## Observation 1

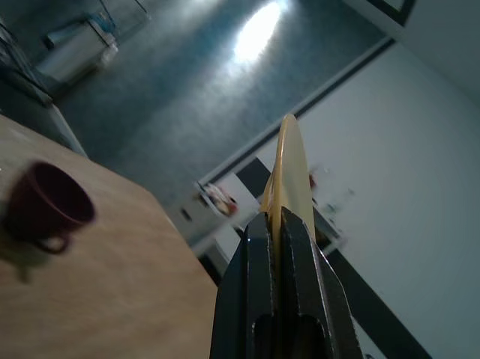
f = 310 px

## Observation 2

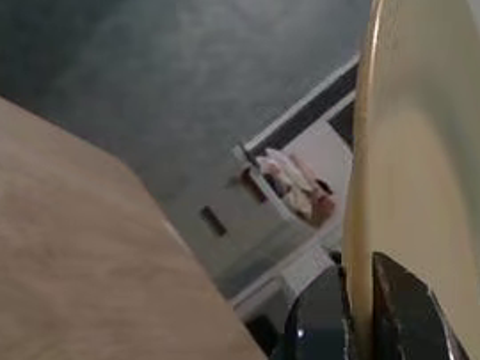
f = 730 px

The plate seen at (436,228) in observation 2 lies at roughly 192 millimeters from the camera.
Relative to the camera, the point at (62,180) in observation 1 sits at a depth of 380 millimeters.
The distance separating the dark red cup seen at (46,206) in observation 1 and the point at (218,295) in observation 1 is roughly 313 millimeters.
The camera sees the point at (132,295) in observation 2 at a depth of 707 millimeters.
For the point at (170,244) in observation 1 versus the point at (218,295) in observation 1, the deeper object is the point at (170,244) in observation 1.
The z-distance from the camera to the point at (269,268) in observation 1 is 75 millimeters.
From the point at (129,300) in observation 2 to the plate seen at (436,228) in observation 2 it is 529 millimeters.
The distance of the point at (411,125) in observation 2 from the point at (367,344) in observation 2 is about 102 millimeters.
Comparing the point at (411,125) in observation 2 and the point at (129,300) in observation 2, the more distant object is the point at (129,300) in observation 2.
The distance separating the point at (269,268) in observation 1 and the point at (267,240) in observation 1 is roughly 11 millimeters.
